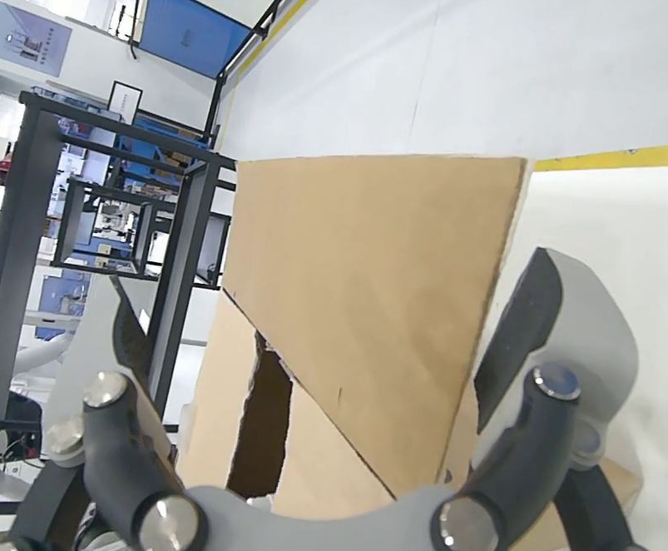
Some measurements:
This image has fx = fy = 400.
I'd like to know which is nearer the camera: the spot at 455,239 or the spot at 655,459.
the spot at 455,239
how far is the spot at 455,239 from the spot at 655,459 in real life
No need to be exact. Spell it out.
seven inches
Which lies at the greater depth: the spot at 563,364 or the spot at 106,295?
the spot at 106,295
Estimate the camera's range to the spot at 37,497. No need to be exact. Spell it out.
three inches
